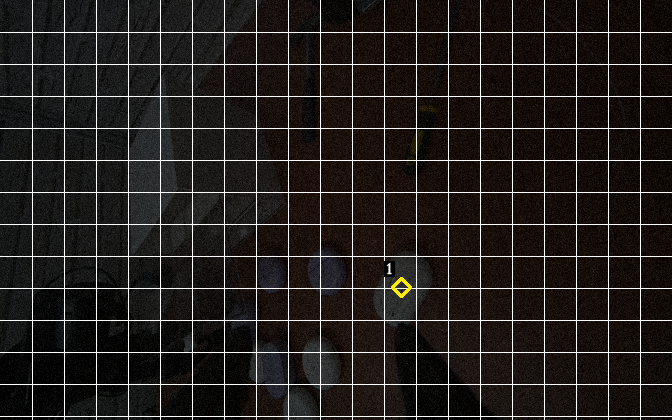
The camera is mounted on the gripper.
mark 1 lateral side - right
